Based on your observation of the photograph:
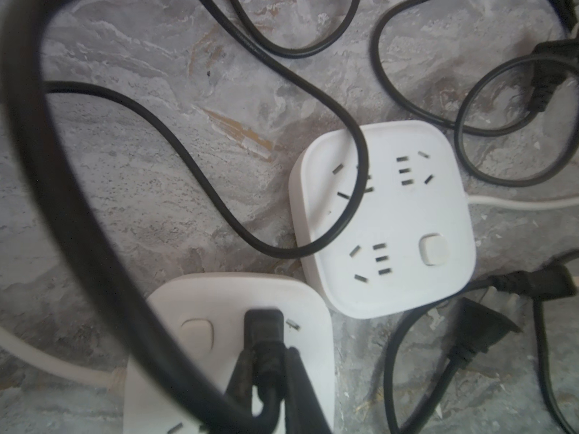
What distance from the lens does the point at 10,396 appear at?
0.109 meters

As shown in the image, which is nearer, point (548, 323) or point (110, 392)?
point (110, 392)

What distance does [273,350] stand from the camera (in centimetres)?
8.9

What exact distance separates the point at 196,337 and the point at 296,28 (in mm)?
188

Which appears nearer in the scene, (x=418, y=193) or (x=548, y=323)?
(x=418, y=193)

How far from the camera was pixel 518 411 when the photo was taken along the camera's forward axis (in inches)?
6.97

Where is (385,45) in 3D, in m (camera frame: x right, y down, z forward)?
(0.068, -0.115, 0.184)

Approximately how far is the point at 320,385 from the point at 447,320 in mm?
106

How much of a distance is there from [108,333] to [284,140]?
0.145m

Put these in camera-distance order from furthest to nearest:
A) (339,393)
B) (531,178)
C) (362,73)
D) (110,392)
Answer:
(531,178) > (362,73) > (339,393) > (110,392)

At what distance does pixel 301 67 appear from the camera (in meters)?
0.166

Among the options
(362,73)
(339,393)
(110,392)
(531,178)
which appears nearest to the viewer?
(110,392)

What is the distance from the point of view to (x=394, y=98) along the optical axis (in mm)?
178

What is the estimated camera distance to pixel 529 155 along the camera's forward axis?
204mm

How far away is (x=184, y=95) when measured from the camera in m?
0.145

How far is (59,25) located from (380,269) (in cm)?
22.4

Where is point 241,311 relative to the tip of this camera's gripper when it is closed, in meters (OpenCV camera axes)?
(-0.015, -0.010, 0.020)

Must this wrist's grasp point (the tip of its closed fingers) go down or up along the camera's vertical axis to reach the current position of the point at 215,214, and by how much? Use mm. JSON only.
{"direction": "up", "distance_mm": 54}

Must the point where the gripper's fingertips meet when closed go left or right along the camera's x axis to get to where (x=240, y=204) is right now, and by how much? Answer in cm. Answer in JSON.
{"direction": "left", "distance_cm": 2.2}

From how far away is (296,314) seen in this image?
0.118 m

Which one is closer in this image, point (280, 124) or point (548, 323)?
point (280, 124)

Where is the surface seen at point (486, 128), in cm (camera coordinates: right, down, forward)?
(14.6, -6.2, 19.7)

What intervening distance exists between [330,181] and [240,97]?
7.9cm

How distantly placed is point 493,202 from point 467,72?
0.094 metres

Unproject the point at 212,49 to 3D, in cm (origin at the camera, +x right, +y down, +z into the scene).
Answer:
(-4.9, -10.0, 15.3)

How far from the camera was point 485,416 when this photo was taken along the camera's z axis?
0.560ft

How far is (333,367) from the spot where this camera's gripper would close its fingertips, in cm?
4.2
